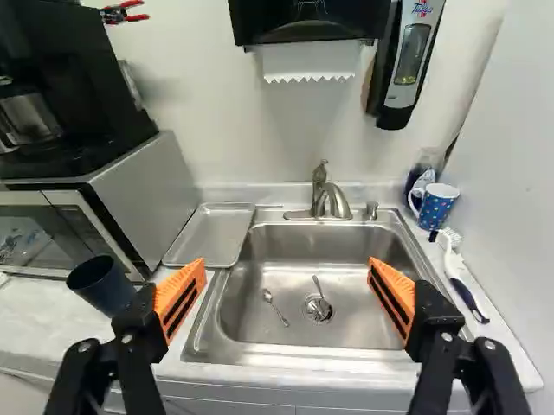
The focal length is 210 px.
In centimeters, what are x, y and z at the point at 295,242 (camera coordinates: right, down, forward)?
(4.2, 10.2, 79.7)

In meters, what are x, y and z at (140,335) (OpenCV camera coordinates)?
(-0.075, 0.062, 0.106)

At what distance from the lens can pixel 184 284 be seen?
144 mm

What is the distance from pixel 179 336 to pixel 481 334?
671mm

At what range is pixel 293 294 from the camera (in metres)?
0.76

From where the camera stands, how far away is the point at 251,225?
76.3 cm

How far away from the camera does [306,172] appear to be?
79.7 cm

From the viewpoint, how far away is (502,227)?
46.9 cm

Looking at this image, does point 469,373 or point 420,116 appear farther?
point 420,116

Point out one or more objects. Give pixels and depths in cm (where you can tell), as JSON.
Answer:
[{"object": "dark blue tumbler", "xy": [105, 286], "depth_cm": 40.7}, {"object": "brush", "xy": [456, 271], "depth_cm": 55.7}, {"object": "microwave", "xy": [148, 194], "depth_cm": 55.5}, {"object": "tabletop", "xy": [511, 347]}, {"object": "blue dotted mug", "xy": [434, 205], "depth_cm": 63.0}, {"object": "metal tray", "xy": [209, 234], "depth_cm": 72.8}]

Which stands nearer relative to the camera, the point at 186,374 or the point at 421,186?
the point at 186,374

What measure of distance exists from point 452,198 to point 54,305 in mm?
1168

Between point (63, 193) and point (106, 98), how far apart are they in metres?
0.23

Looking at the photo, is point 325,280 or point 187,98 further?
point 325,280

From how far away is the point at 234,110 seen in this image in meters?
0.68

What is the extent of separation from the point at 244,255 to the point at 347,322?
0.41 m

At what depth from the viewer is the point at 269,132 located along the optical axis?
0.71 metres

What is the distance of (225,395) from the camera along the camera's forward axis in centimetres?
47.6
